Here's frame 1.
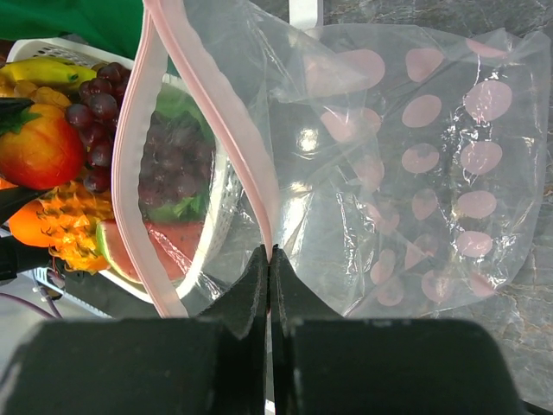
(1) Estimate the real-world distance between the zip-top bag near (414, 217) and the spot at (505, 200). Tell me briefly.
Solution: Around 74 mm.
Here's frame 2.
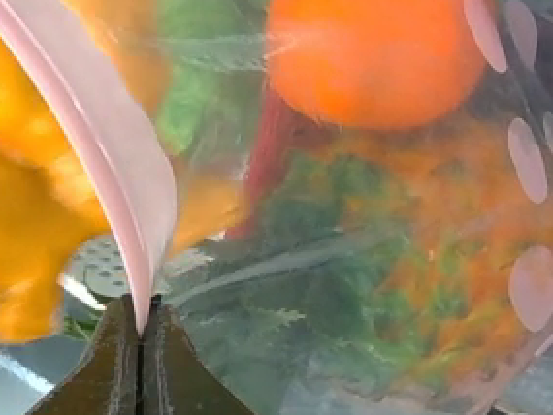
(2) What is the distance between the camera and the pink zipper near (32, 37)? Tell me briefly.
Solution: 119 mm.
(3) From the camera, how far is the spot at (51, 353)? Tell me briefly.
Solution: Looks like 578 mm.
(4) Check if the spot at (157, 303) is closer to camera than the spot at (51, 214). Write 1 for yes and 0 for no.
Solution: 1
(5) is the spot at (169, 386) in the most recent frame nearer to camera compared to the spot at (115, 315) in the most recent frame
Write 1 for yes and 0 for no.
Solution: 1
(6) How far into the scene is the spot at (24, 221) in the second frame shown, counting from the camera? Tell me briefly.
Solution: Maybe 166 mm.
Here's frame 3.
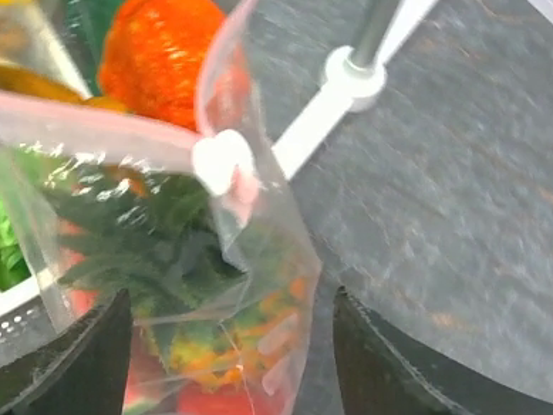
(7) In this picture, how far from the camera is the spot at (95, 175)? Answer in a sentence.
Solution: It's 170 mm away.
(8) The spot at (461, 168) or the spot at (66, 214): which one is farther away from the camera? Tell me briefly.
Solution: The spot at (461, 168), by depth.
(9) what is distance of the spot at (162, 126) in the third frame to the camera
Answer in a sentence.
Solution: It's 156 mm away.
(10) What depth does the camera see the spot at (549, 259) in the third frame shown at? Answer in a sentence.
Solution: I'd say 524 mm.
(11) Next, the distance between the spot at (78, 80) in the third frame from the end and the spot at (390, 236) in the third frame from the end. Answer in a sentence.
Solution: They're about 342 mm apart.
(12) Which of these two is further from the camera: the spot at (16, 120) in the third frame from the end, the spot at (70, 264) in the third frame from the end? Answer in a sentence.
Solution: It would be the spot at (70, 264) in the third frame from the end.
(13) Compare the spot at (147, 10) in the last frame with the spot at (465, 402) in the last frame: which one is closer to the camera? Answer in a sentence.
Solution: The spot at (465, 402) in the last frame sits closer.
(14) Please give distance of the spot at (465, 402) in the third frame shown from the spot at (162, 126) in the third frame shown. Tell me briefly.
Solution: Around 108 mm.
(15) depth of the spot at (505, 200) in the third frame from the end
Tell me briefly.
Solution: Around 289 mm.
